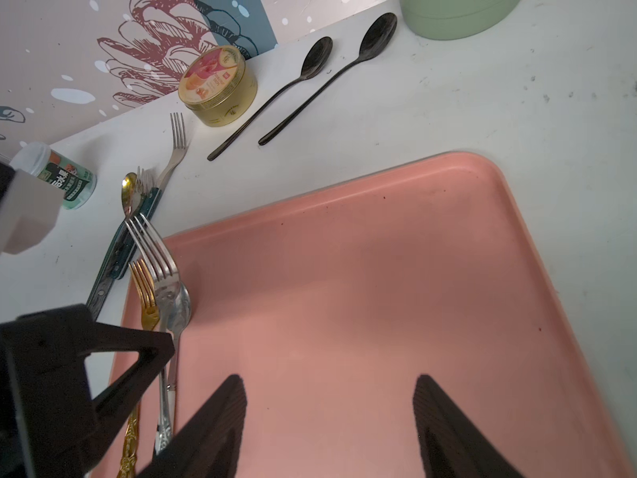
[request] In which direction and by how much should the end effector translate sideways to align with the spoon at column 379, row 35? Round it.
[reply] right 6cm
[request] Which side of the fingers is the pink tray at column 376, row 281 on, and how far over? Round it.
[reply] right 4cm
[request] How far does the gold fork at column 139, row 274 sit from the gripper fingertips? Round it.
[reply] 28cm
[request] tcp to the pink tray along the approach axis, how far
Round it.
[reply] 12cm
[request] wrist cam: the spoon at column 379, row 35 above or below the jaws' center line, how far
Round it.
[reply] up 15cm
